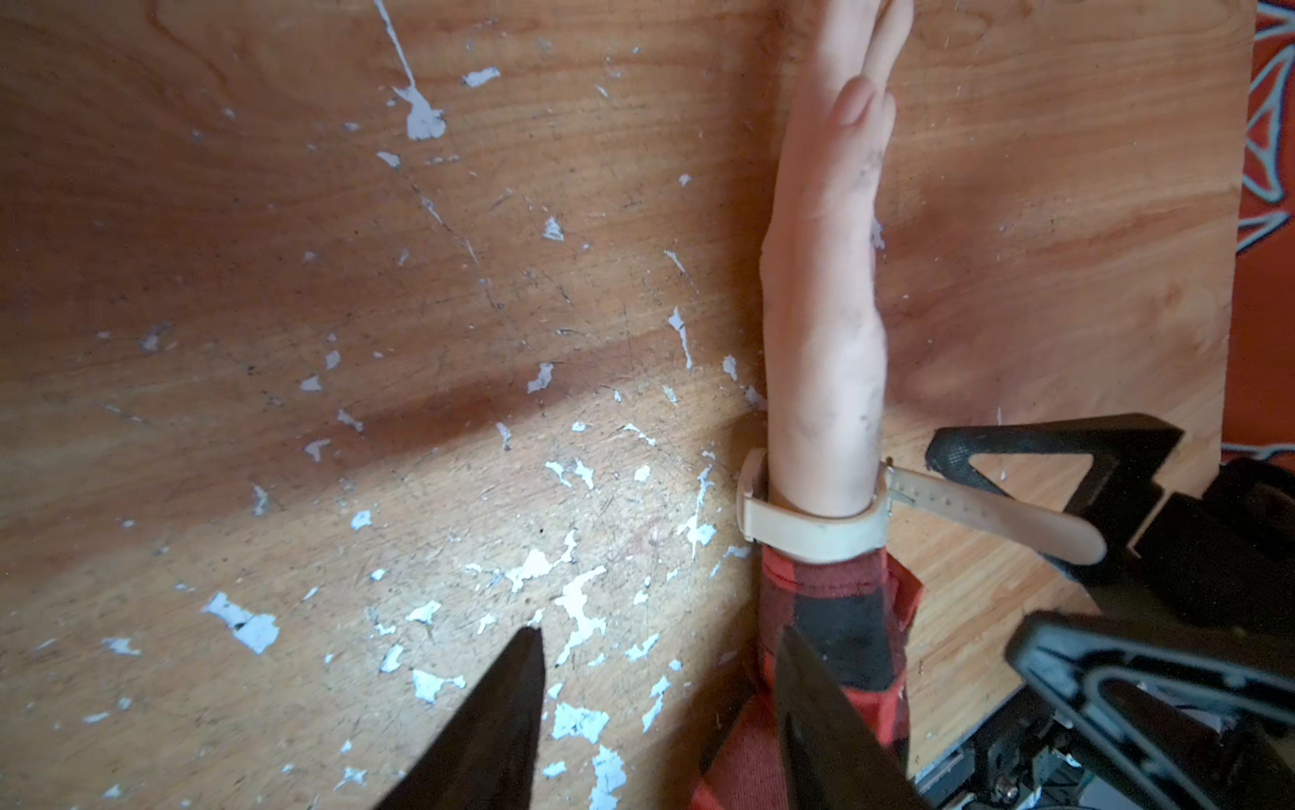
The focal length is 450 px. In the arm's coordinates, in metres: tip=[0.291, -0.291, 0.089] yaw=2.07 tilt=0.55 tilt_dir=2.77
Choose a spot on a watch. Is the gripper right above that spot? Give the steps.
Watch: pixel (812, 527)
Spot straight below the gripper: (569, 521)
Error right in the image ~ 0.076 m
Error up in the image ~ -0.002 m
Image right, in the arm's axes = (cos(yaw), sin(yaw)) = (cos(2.07), sin(2.07)) = (-0.479, 0.878)
Image up, in the arm's axes = (-sin(yaw), cos(yaw)) = (-0.878, -0.479)
Move = error right * image right + error up * image up = 0.076 * (-0.479, 0.878) + (-0.002) * (-0.878, -0.479) = (-0.035, 0.068) m
Target = tip + move = (0.291, -0.291) + (-0.035, 0.068) = (0.256, -0.223) m
Distance to move = sqrt((-0.035)**2 + 0.068**2) = 0.076 m
Lined up (within 0.02 m)? 0.076 >= 0.02, so no
